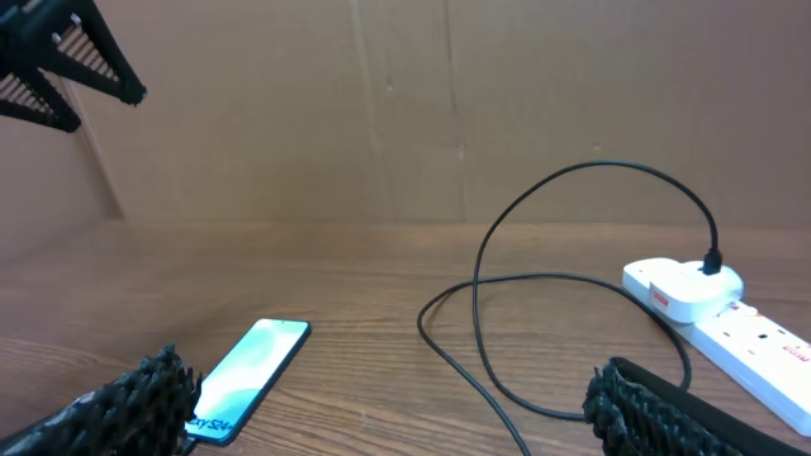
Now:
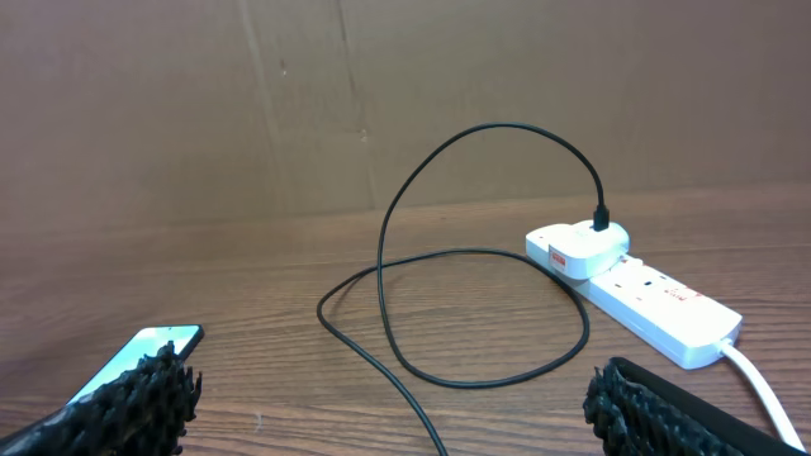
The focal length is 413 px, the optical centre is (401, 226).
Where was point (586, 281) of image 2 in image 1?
[689, 325]
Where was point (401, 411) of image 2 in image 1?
[495, 430]
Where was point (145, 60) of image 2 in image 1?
[266, 73]
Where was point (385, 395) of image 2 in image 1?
[480, 413]
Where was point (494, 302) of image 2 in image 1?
[588, 333]
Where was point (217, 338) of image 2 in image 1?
[323, 336]
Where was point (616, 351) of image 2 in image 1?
[721, 403]
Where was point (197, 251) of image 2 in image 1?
[300, 249]
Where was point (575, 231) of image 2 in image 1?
[682, 271]
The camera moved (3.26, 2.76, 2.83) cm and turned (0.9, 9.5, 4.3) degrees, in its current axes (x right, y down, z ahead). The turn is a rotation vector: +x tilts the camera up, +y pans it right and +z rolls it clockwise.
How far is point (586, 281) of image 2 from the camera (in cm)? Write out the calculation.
In image 1: (689, 325)
Lens distortion: small
Without the rotation = (689, 325) rotated by (-0.9, -9.5, -4.3) degrees = (604, 305)
Parallax in y = 305 - 281 = 24 px
Pixels from centre = 305 - 226 = 79 px
Depth = (focal length * move down - pixels from centre * move ahead) / parallax = (413 * 2.76 - 79 * 2.83) / 24 = (1139.88 - 223.57) / 24 = 916.31 / 24 = 38.2 cm
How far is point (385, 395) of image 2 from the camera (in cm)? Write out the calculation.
In image 1: (480, 413)
Lens distortion: small
Without the rotation = (480, 413) rotated by (-0.9, -9.5, -4.3) degrees = (425, 413)
Parallax in x = 425 - 385 = 40 px
Pixels from centre = 425 - 401 = 24 px
Depth = (focal length * move right - pixels from centre * move ahead) / parallax = (413 * 3.26 - 24 * 2.83) / 40 = (1346.38 - 67.92) / 40 = 1278.46 / 40 = 32.0 cm
